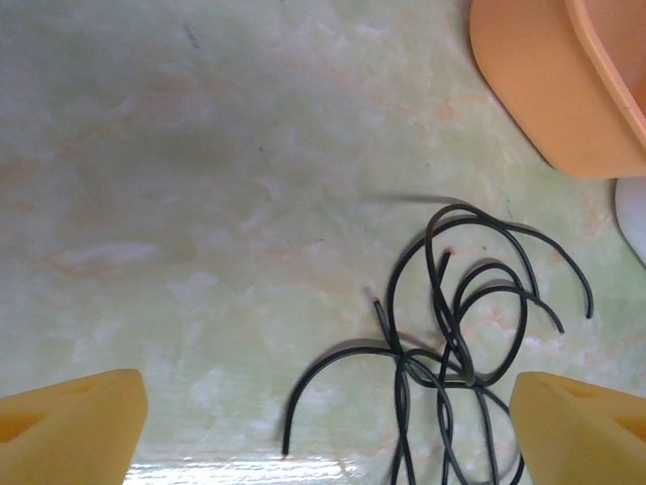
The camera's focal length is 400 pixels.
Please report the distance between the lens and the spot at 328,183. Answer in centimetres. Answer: 18.0 centimetres.
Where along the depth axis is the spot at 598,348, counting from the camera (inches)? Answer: 10.8 inches.
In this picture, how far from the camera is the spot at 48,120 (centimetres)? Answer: 13.2 centimetres.
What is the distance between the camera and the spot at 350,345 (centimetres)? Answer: 18.4 centimetres.
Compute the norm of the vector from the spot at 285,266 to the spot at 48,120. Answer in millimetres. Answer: 99 millimetres.
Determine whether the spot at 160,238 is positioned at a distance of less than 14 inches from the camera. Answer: Yes.
